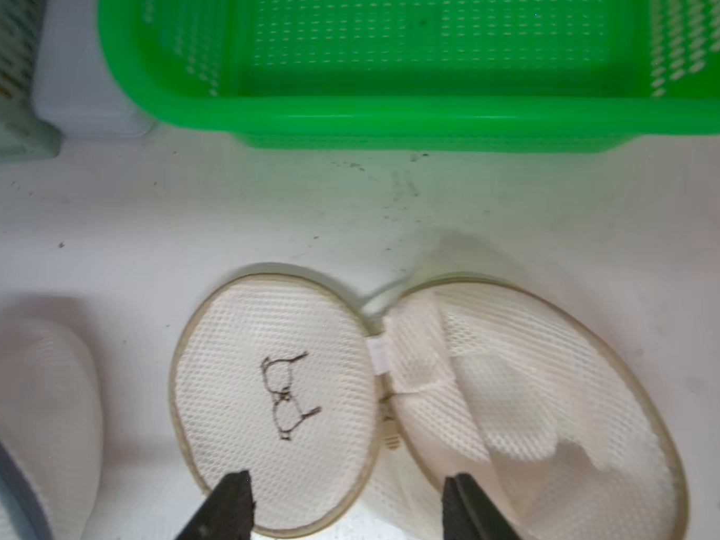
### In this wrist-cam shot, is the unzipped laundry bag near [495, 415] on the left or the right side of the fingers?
Right, that's it.

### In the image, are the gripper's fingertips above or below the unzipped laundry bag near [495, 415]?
The gripper's fingertips appear below the unzipped laundry bag near [495, 415] in the image.

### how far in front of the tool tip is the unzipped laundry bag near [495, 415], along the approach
The unzipped laundry bag near [495, 415] is 12.2 cm ahead.

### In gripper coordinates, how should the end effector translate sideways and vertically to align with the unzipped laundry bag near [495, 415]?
To center the unzipped laundry bag near [495, 415] on the tool axis, the gripper moves 9.5 cm to the right and 9.2 cm down.

